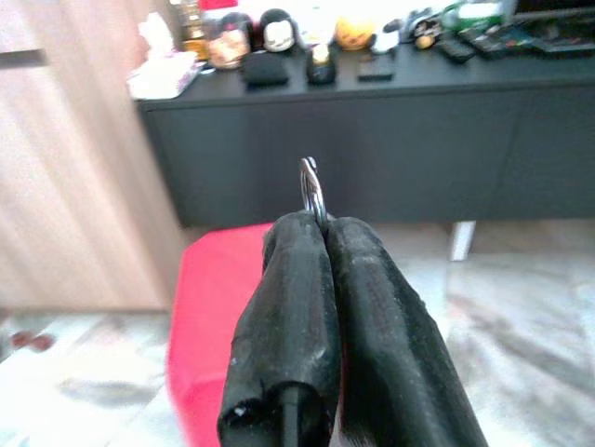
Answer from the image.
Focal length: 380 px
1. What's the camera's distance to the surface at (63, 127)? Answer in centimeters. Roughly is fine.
~65 cm
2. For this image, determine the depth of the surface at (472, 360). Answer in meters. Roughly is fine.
~0.88 m
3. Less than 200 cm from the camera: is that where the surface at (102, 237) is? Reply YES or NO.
YES
